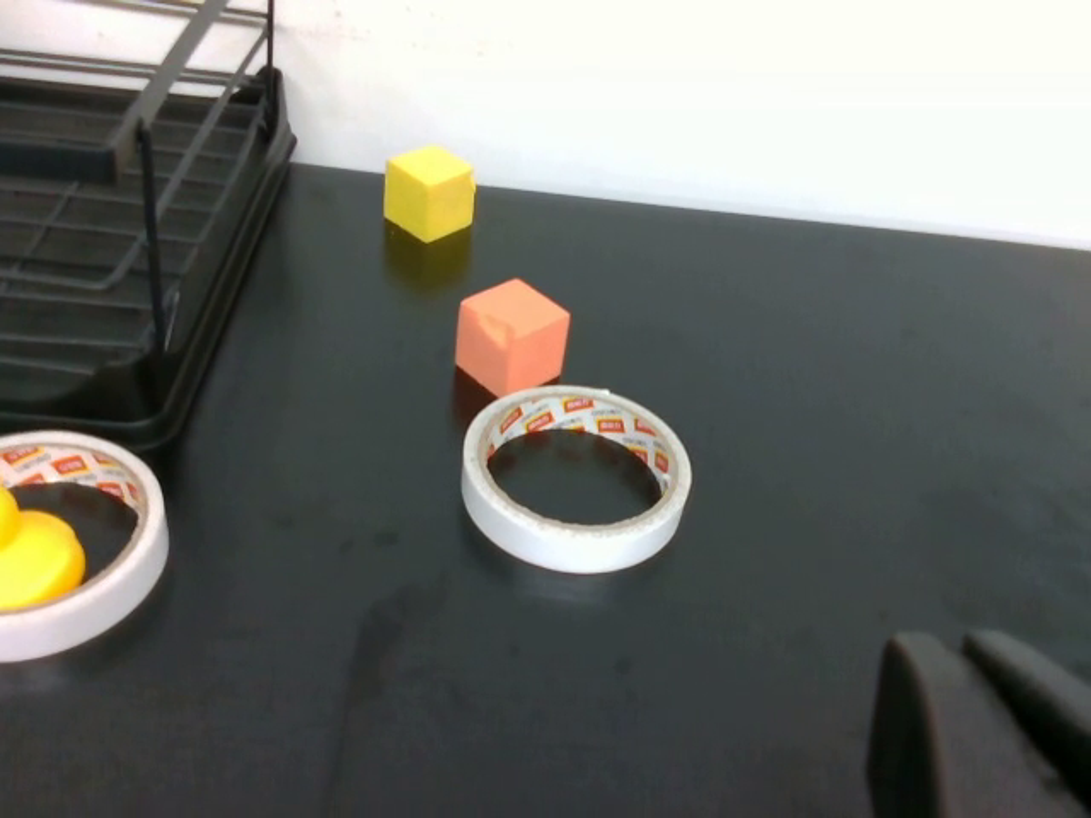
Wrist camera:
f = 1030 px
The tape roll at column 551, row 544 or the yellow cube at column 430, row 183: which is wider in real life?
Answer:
tape roll
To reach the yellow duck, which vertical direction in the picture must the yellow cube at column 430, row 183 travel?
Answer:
down
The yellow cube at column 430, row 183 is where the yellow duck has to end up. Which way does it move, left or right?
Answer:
right
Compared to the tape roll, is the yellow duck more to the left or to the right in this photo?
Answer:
left
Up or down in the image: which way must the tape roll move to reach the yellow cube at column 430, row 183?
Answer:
up
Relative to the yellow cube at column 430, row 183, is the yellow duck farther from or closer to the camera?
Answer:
closer
